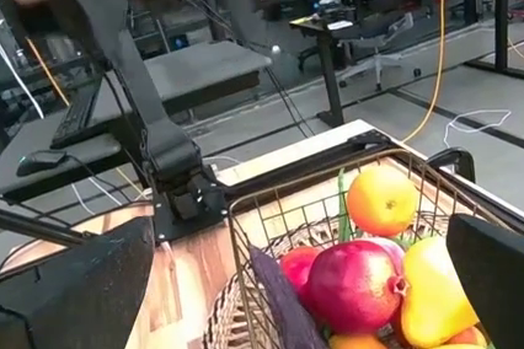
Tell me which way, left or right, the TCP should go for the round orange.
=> right
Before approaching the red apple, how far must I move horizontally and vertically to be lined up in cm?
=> right: 5.8 / down: 15.3
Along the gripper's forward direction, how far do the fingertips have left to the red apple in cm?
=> 17.2
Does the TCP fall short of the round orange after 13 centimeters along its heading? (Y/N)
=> Y
